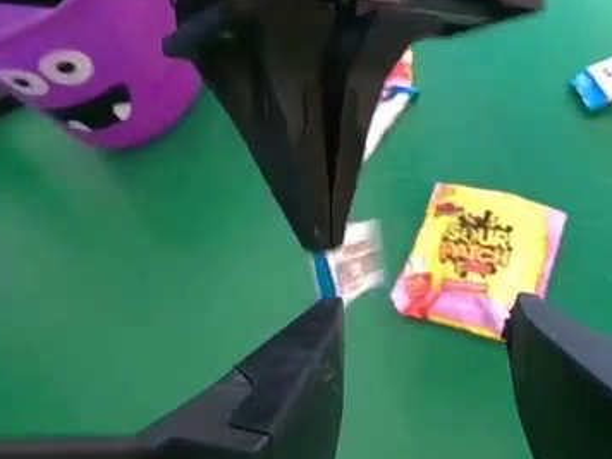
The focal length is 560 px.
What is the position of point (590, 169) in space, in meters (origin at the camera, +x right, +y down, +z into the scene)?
(0.164, -0.035, 0.302)

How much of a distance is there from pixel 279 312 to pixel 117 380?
10.4 centimetres

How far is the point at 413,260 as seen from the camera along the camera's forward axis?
0.304 meters

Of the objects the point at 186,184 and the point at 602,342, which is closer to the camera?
the point at 602,342

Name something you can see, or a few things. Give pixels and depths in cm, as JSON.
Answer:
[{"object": "round purple plastic pail", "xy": [78, 61], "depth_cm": 35.8}]

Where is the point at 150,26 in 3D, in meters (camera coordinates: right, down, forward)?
(-0.100, -0.133, 0.378)

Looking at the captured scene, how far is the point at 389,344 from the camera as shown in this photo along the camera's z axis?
0.292 meters

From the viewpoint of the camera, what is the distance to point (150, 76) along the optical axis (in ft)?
1.305

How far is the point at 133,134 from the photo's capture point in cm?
42.7

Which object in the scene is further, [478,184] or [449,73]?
[449,73]

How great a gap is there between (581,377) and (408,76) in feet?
1.128

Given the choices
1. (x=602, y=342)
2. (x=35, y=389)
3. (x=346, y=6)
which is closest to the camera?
(x=602, y=342)

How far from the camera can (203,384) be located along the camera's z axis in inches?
12.63

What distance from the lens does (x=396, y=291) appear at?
298 millimetres

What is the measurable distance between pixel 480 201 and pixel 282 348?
0.249m

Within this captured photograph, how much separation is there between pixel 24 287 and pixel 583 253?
366 mm

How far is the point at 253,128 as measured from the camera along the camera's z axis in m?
0.174

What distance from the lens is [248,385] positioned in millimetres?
69
